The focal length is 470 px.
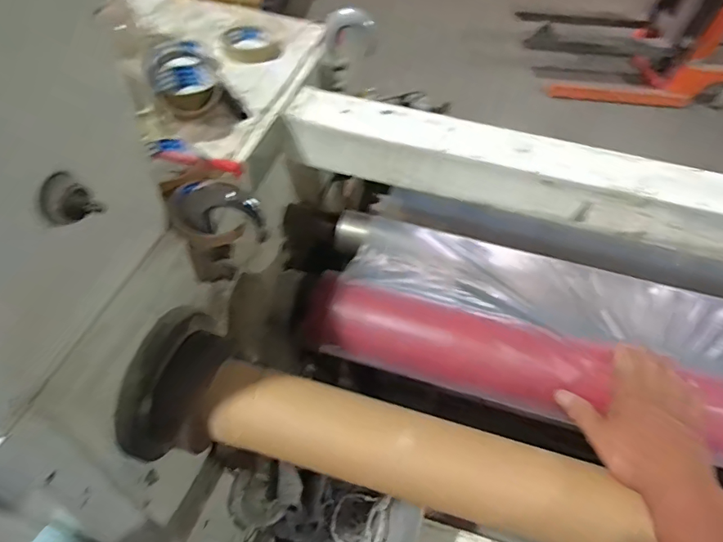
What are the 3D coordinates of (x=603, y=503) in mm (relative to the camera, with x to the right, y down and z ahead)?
(204, 197, 412)

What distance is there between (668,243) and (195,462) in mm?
717

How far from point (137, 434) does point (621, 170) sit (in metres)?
0.63

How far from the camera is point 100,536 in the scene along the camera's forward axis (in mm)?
535

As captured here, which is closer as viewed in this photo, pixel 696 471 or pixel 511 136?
pixel 696 471

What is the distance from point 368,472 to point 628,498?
22.4 centimetres

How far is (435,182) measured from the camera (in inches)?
25.49

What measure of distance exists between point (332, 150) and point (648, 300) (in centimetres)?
50.1

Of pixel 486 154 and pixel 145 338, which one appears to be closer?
pixel 145 338

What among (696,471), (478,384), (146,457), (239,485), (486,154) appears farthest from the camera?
(239,485)

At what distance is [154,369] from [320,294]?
0.20 meters

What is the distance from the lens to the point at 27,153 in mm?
322

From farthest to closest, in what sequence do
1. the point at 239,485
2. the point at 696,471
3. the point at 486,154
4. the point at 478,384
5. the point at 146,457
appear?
the point at 239,485 > the point at 486,154 > the point at 478,384 > the point at 146,457 > the point at 696,471

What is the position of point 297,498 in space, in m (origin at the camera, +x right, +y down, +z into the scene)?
(-0.121, 0.425, 0.890)

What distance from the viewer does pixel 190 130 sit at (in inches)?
23.34

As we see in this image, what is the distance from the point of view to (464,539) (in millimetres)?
1205

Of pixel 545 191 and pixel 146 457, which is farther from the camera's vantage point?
pixel 545 191

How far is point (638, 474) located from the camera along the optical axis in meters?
0.42

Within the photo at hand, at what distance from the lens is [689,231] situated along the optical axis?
61.2 centimetres

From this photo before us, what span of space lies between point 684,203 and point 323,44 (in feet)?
1.79

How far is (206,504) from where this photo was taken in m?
0.78

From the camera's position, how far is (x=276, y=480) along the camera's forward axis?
2.894 feet

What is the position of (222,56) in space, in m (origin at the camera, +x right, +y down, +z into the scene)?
(-0.208, -0.321, 0.696)
